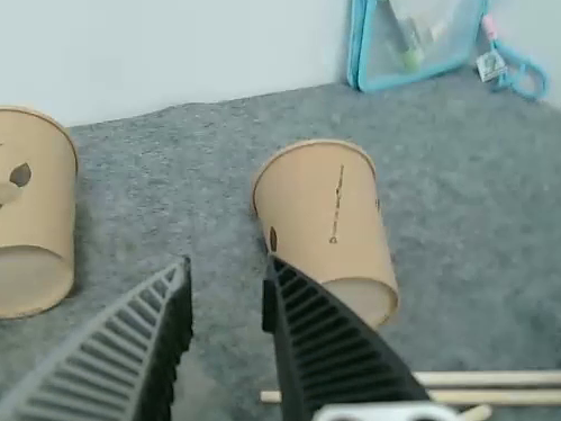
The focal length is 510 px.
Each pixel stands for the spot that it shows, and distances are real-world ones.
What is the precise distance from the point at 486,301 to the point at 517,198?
0.351 ft

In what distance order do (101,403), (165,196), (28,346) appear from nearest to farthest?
1. (101,403)
2. (28,346)
3. (165,196)

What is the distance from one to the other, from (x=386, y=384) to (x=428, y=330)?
0.554 feet

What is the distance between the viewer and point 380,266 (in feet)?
0.74

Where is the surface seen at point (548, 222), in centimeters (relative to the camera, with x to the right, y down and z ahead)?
(16.3, 0.7, 32.9)

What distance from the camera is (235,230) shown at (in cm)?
27.6

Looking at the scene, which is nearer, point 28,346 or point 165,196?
point 28,346

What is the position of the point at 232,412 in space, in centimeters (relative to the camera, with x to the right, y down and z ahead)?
(-1.8, 7.6, 19.7)

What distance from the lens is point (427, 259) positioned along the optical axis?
28.5 centimetres

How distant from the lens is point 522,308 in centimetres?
26.7

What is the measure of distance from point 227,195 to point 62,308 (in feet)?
0.38

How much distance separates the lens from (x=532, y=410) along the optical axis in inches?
8.63

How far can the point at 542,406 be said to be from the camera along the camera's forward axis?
0.728 ft

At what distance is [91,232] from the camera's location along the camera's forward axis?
255mm

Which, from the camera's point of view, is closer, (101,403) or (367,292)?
(101,403)

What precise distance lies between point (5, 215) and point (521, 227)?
28.1 cm

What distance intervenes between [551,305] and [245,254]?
0.15 m

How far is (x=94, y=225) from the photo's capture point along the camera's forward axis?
259 mm

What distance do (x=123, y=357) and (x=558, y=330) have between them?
0.23 metres

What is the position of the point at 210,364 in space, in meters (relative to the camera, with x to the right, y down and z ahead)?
(-0.028, 0.062, 0.210)

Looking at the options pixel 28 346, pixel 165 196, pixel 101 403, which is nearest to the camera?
pixel 101 403

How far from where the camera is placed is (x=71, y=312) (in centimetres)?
21.6
